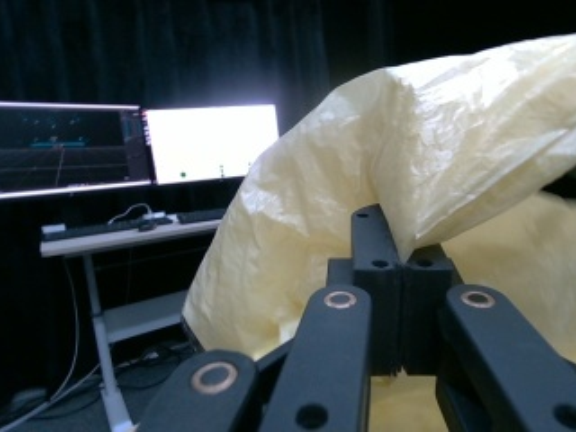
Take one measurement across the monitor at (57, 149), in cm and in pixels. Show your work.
Actual size ≈ 33.7 cm
Opposite edges: (57, 105), (57, 193)
Size in the image = 193 - 105 = 88 px
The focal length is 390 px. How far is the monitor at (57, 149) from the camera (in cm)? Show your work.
Distance = focal length * actual size / size in the image = 390 * 33.7 / 88 = 149.4 cm
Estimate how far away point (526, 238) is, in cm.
17.4
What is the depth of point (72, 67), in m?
1.683
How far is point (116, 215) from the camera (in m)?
1.700
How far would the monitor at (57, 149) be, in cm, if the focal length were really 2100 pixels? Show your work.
Distance = focal length * actual size / size in the image = 2100 * 33.7 / 88 = 804.2 cm
